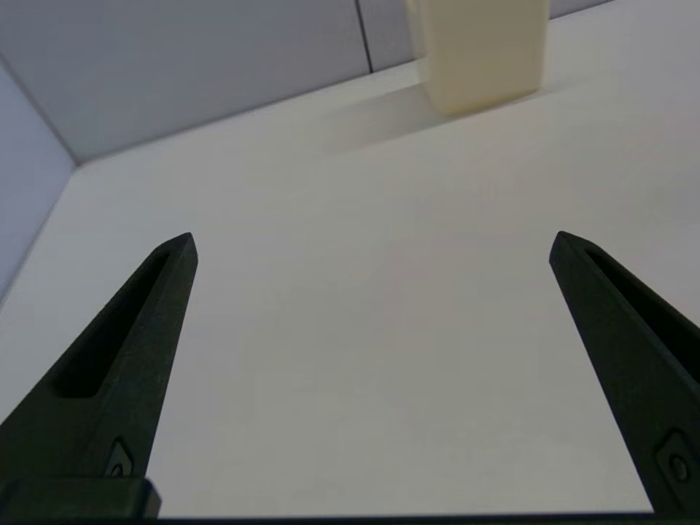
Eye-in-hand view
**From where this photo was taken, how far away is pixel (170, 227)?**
45.9 centimetres.

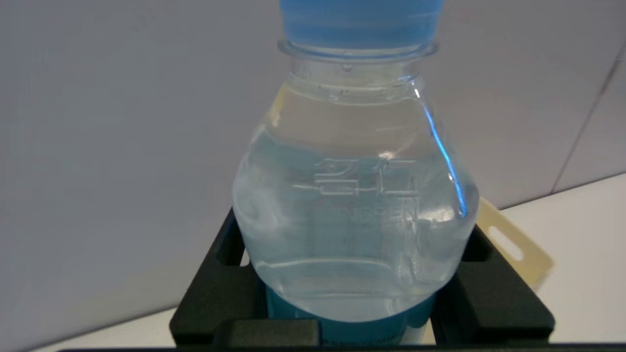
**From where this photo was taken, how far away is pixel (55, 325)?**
32.6 centimetres.

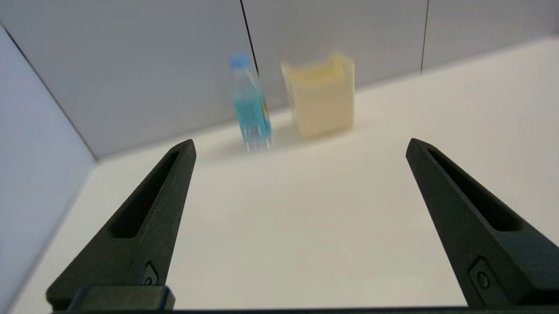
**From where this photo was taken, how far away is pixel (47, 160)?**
49.2 centimetres.

